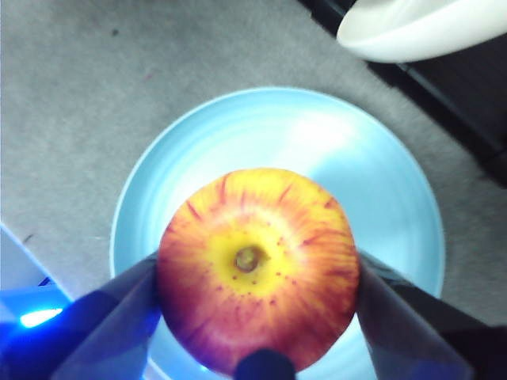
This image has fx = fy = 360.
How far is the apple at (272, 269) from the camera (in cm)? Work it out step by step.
Real size ~ 6.4 cm
Edge pixels: (159, 276), (358, 265)
Apparent size = sqrt((358 - 159)**2 + (276 - 265)**2) = 199 px
Distance from the camera = focal length * real size / apparent size = 360 * 6.4 / 199 = 11.6 cm
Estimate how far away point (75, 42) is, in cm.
26.4
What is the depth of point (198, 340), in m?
0.107
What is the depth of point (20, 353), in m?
0.070
